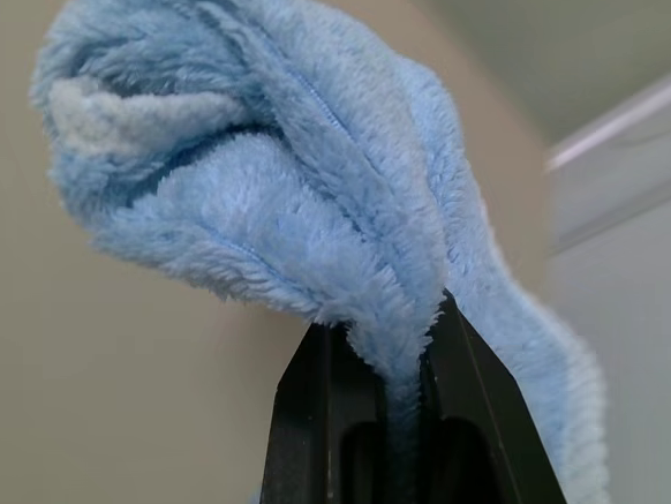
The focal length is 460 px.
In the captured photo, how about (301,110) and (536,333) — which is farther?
(536,333)

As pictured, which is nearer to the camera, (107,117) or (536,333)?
(107,117)

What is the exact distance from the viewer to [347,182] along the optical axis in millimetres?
66

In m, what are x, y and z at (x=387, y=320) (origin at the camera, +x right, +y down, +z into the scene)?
(0.007, 0.009, 0.063)

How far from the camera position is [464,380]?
6.3 cm

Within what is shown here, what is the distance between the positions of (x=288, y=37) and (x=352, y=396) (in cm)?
5.3

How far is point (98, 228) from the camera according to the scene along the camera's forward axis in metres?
0.06

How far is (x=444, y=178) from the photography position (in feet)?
0.33

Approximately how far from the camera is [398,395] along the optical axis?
2.59 inches

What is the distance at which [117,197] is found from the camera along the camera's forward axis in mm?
64

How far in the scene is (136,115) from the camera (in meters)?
0.06

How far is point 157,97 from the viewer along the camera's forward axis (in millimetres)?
66

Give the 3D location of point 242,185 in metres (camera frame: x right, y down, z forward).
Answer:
(-0.014, -0.010, 0.067)

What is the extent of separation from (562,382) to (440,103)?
7.0 cm

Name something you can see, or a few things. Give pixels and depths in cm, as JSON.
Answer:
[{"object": "light blue fluffy terry towel", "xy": [268, 204], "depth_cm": 6.6}]

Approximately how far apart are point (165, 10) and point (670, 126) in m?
0.99

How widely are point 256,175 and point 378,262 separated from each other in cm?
2.2
